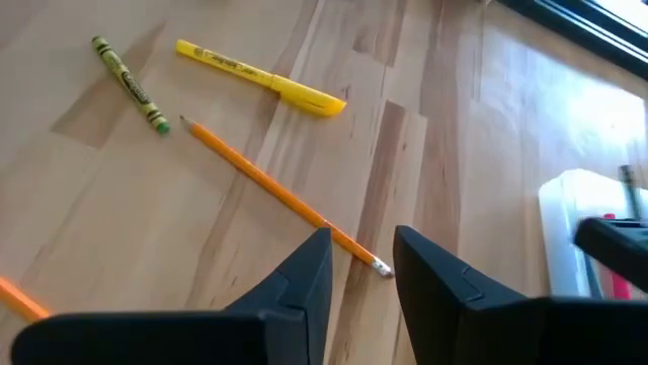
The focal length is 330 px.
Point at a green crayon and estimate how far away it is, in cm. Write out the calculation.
Pixel: (113, 62)
Opposite edges: (93, 37), (166, 132)
Size in pixels = sqrt((166 - 93)^2 + (132 - 37)^2) = 120 px
True size ≈ 8.5 cm
Depth = focal length * true size / size in pixels = 330 * 8.5 / 120 = 23.4 cm
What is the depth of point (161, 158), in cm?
21.5
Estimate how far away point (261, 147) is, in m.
0.24
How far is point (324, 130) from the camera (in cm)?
26.4
